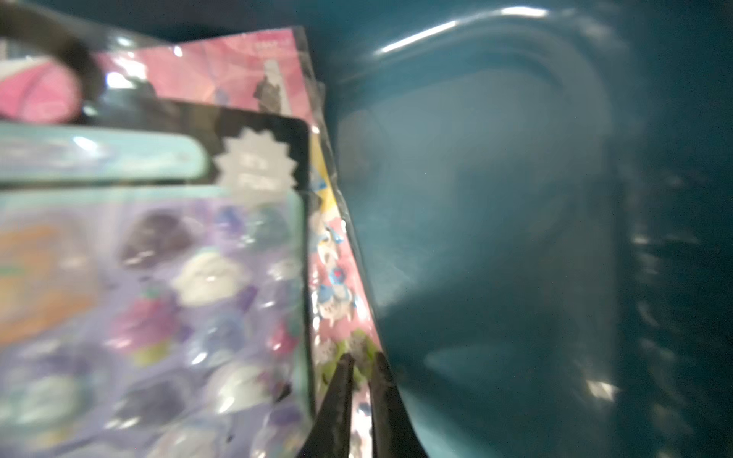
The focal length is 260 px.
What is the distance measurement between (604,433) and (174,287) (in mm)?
132

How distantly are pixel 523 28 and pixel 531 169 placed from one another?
36mm

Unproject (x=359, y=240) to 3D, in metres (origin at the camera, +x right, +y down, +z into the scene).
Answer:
(-0.001, 0.005, 0.104)

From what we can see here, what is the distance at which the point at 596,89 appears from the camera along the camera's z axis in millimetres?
67

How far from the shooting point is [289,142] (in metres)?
0.088

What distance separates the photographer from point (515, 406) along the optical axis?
0.283 ft

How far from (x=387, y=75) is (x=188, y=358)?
10.2 cm

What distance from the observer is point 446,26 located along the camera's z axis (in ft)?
0.258

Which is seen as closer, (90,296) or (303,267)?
(90,296)

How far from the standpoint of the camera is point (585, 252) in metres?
0.073

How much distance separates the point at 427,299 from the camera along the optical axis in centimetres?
9.5

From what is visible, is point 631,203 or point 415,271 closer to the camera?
point 631,203

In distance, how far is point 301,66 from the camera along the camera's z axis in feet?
0.287

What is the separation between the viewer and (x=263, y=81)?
0.083m

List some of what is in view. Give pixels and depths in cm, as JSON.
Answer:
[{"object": "lilac sheet", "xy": [159, 297], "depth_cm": 7.0}, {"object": "box", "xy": [516, 198], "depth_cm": 7.8}, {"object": "pink sheet", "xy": [337, 277], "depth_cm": 10.1}]

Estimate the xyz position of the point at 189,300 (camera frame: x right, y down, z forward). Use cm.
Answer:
(-4.9, 1.9, 7.3)
